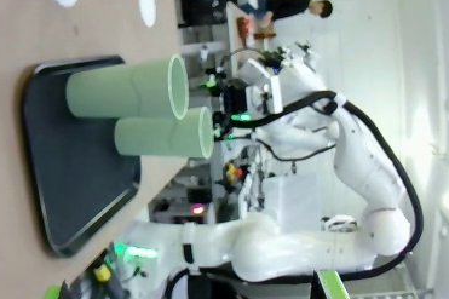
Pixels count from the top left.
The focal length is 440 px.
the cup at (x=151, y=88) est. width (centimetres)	7.1
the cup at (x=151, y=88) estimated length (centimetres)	17.7
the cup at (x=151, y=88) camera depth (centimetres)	56.8
